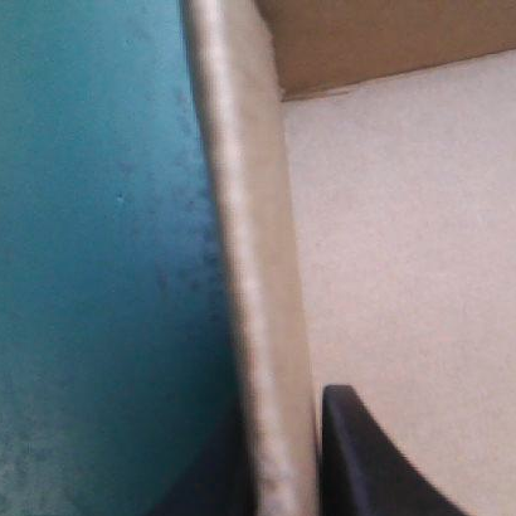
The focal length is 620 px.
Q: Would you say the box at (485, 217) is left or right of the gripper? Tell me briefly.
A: Right, no doubt.
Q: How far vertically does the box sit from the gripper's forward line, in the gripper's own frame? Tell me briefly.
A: Should be 0.023 meters up.
